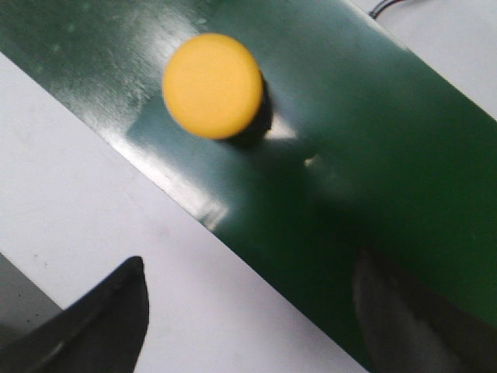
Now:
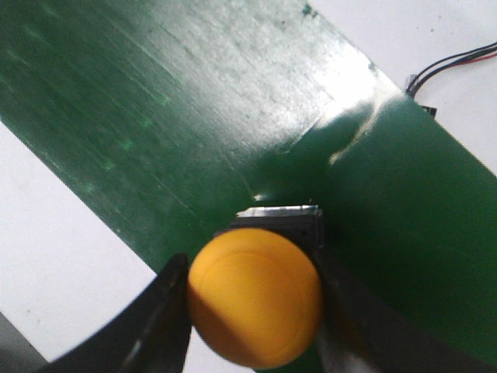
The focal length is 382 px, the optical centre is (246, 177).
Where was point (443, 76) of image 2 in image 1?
[397, 15]
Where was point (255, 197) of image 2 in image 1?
hidden
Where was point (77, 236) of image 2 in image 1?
[79, 182]
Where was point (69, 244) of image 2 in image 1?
[72, 189]
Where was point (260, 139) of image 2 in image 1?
hidden
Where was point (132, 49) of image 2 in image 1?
out of view
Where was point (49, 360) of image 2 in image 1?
[57, 301]
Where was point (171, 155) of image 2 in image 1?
hidden
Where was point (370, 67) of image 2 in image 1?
out of view
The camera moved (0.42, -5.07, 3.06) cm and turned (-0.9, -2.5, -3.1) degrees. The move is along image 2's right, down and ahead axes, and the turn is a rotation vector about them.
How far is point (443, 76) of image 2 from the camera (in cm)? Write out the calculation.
In image 1: (397, 15)
Lens distortion: small
With the camera's turn undone = (397, 15) rotated by (0.9, 2.5, 3.1) degrees = (427, 14)
Disparity in y = 14 - 76 = -62 px
Pixels from centre = 14 - 177 = -163 px
Depth = (focal length · move down - pixels from centre · move ahead) / disparity = (382 · (-5.07) - (-163) · 3.06) / (-62) = (-1936.74 - (-498.78)) / (-62) = -1437.96 / (-62) = 23.2 cm
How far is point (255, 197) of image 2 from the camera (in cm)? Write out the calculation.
In image 1: hidden, so can't triangulate
Estimated depth ≈ 18.9 cm
